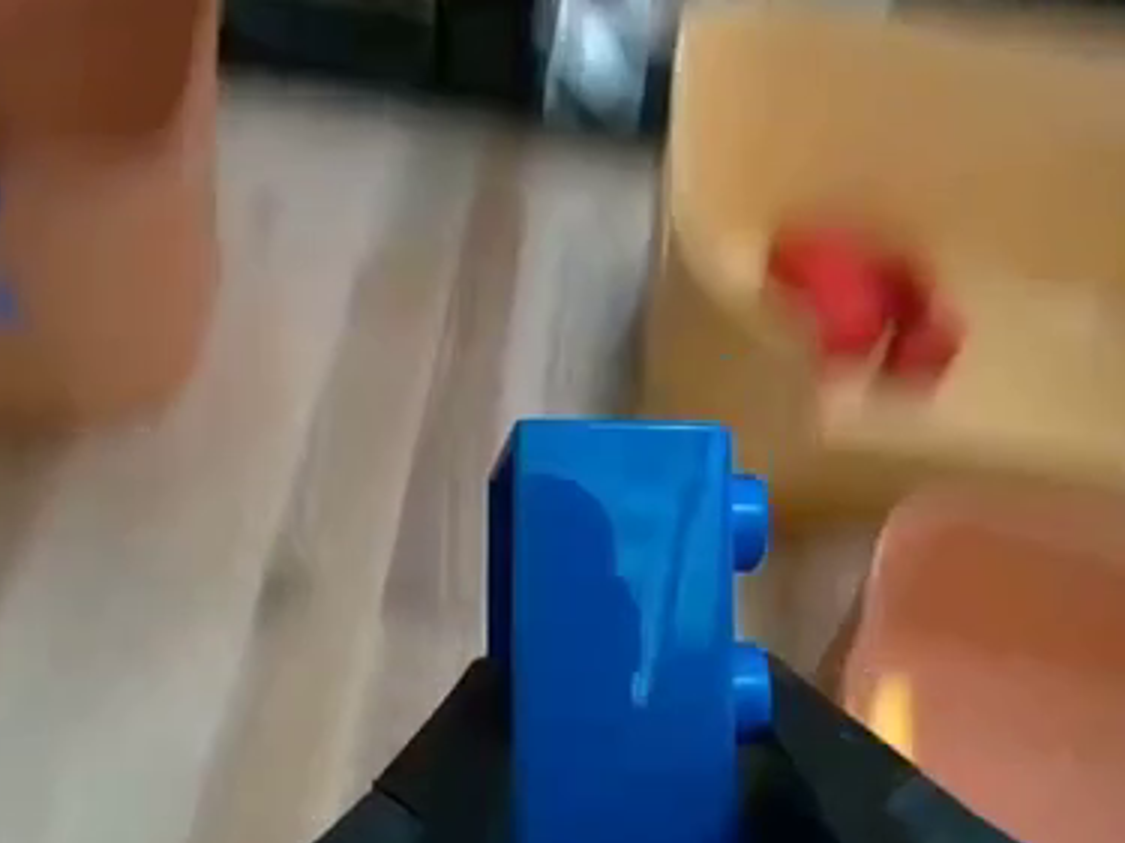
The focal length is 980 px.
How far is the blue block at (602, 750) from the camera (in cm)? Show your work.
Physical size ≈ 1.9 cm
Endpoints: (514, 750), (736, 750)
Size in the image = 736 - 514 = 222 px
Distance = focal length × physical size / size in the image = 980 × 1.9 / 222 = 8.4 cm
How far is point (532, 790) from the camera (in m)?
0.08
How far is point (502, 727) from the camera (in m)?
0.09
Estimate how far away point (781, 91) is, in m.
0.40
